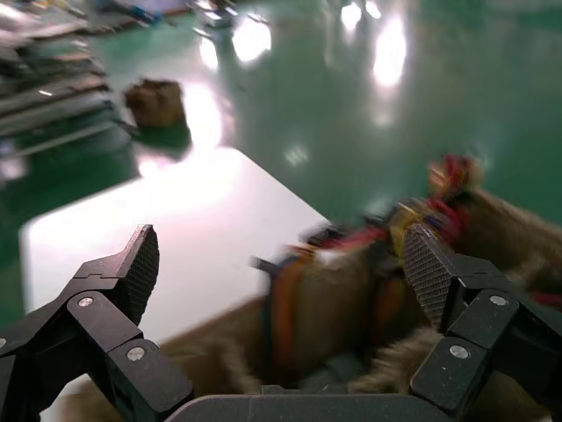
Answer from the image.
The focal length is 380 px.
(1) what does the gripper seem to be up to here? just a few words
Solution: moving over a container of colorful items
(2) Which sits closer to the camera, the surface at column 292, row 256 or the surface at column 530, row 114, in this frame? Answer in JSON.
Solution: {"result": "surface at column 292, row 256"}
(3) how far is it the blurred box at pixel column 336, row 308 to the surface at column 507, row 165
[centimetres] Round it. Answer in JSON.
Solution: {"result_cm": 202}
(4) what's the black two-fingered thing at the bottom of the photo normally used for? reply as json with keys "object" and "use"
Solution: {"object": "gripper", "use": "grasping and holding things"}
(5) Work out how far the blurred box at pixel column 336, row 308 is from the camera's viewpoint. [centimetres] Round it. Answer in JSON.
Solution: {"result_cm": 34}
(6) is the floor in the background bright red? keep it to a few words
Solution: no, it's green
